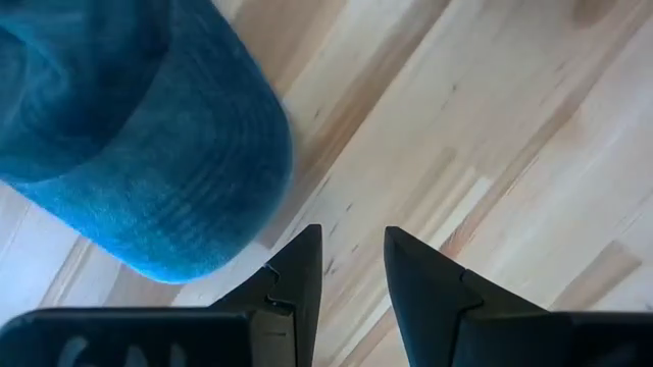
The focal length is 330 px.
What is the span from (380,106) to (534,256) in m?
0.143

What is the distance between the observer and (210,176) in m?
0.147

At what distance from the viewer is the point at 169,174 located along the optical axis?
14.1 centimetres

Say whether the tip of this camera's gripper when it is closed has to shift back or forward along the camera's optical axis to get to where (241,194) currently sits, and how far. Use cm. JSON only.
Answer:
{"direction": "forward", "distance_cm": 4.3}

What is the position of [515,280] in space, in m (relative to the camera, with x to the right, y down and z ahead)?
(0.125, 0.063, 0.220)

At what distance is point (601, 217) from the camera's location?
0.689 ft

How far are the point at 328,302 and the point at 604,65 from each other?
0.215 metres

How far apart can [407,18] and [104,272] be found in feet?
0.758

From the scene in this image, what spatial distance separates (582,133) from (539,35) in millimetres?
64

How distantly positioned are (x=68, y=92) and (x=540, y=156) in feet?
0.770

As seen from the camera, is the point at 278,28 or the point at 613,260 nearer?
the point at 278,28

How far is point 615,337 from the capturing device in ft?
0.119

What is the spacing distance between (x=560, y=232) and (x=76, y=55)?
269 millimetres

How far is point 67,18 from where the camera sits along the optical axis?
0.115 meters

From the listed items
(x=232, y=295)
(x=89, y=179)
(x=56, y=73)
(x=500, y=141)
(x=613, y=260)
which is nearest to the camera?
(x=232, y=295)

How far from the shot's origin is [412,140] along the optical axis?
7.50 inches

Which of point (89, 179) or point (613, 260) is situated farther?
point (613, 260)

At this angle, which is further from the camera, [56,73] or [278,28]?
[278,28]

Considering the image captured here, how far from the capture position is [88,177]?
138 mm

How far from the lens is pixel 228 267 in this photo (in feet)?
0.675

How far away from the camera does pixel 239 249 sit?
0.158 meters

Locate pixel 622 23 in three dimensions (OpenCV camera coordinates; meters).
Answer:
(0.160, -0.089, 0.179)

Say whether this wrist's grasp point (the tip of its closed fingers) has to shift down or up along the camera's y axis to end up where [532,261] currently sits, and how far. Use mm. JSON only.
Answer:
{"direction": "down", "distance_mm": 31}

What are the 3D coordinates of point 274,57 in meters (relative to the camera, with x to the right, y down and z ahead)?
(-0.029, -0.068, 0.175)

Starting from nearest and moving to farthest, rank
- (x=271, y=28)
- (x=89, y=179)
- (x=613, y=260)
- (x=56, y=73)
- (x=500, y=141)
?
(x=56, y=73) < (x=89, y=179) < (x=271, y=28) < (x=500, y=141) < (x=613, y=260)

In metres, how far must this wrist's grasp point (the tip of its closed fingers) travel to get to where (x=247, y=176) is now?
0.070

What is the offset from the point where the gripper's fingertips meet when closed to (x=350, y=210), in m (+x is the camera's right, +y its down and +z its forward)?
(0.003, -0.004, 0.091)
